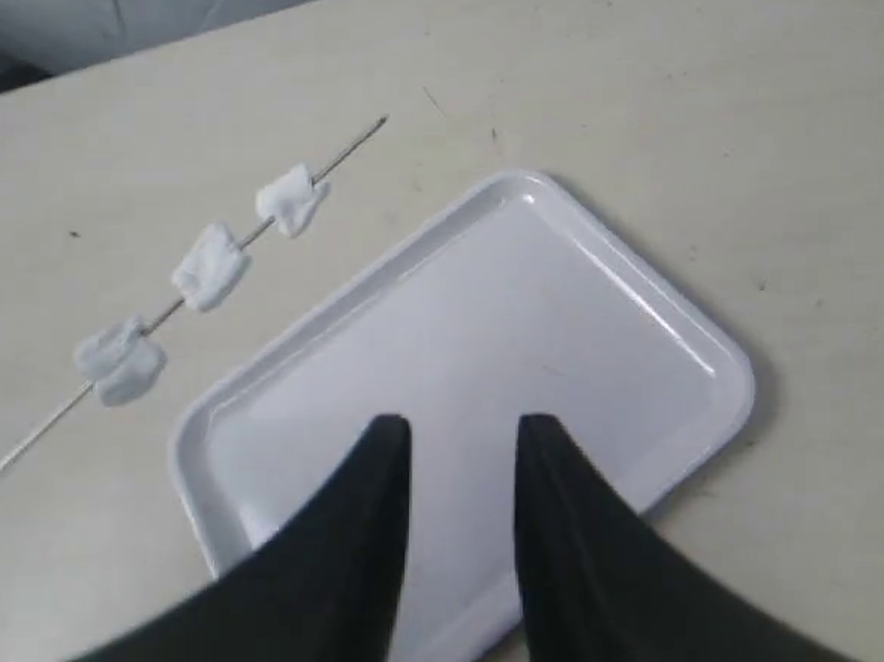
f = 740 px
How much farther forward along the approach axis is the thin metal skewer than the fingertips (millimeters)?
Answer:
399 mm.
how much do we shift the wrist sideways to center the fingers on the white tray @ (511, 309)
Measure in millimeters.
Answer:
27 mm right.
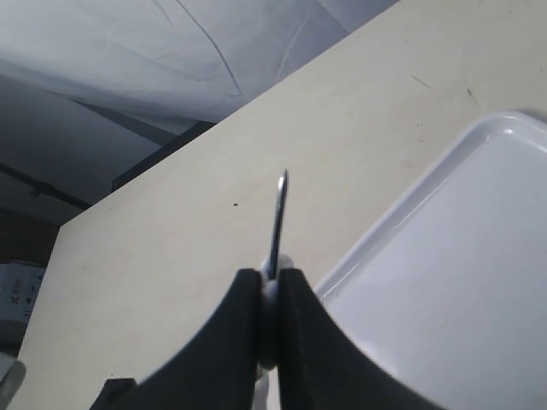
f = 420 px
How much farther forward along the approach axis is the white tray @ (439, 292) than the fingertips (millimeters)?
Answer:
176 mm.
how much do we shift the wrist sideways to center the fingers on the white tray
Measure in millimeters.
Answer:
133 mm right.
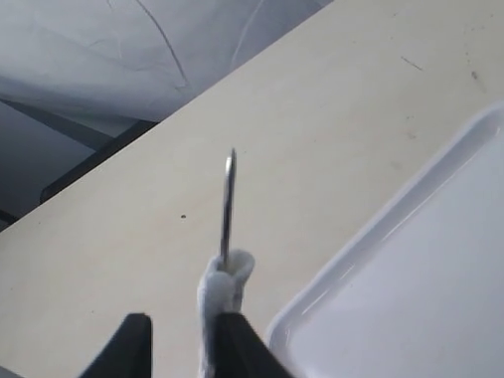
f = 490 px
How much farther forward along the approach axis is the white tray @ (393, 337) than the fingertips (millimeters)?
Answer:
180 mm.
how much do we shift the wrist sideways to center the fingers on the white tray
Measure in millimeters.
Answer:
142 mm right.
